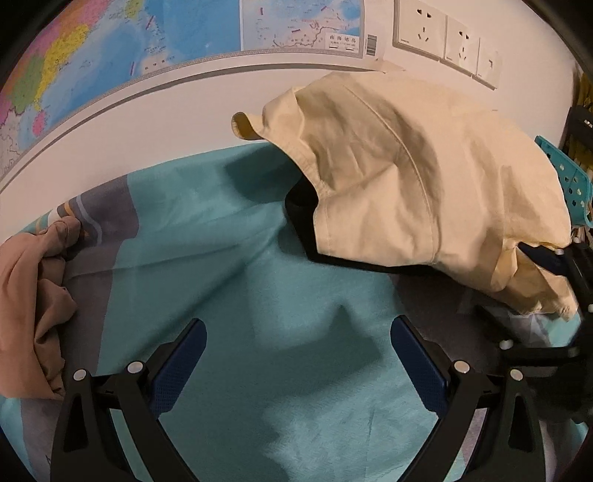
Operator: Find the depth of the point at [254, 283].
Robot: Approximately 17.7 centimeters.
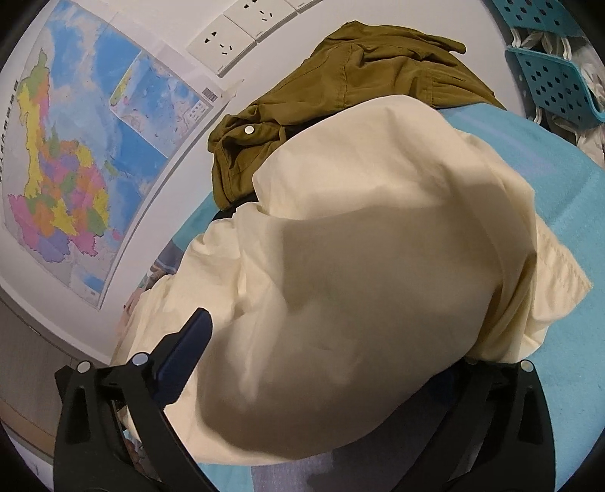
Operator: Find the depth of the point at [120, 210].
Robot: Approximately 42.3 centimeters.
